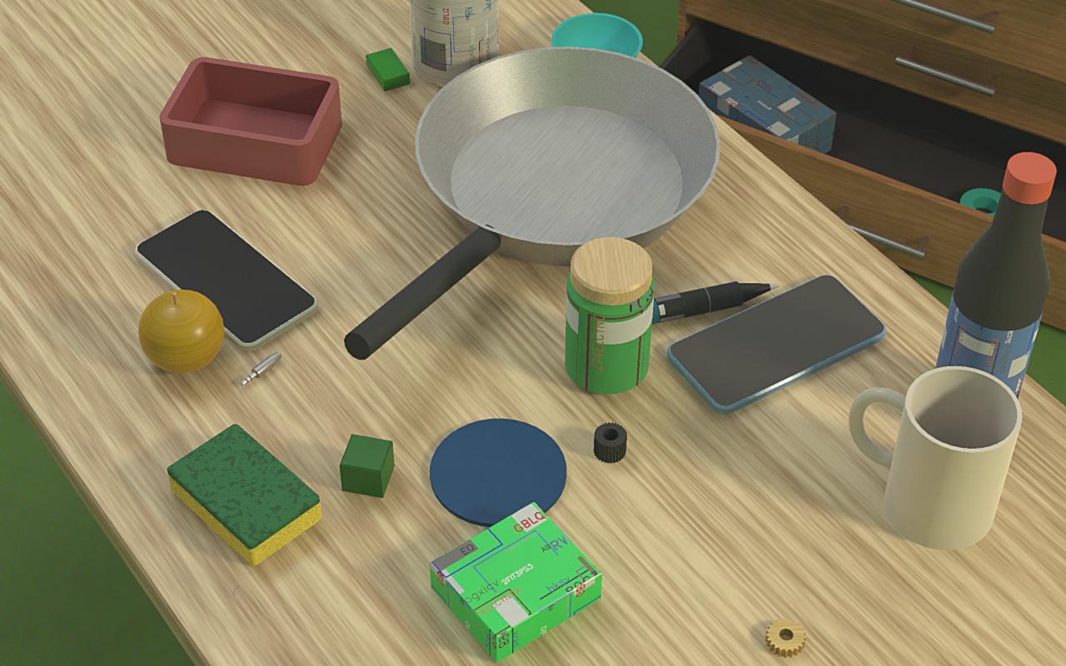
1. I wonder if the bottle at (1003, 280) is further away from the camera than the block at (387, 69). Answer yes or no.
no
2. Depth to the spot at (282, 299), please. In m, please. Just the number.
1.41
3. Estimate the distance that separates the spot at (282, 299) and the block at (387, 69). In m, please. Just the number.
0.28
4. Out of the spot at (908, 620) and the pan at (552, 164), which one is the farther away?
pan at (552, 164)
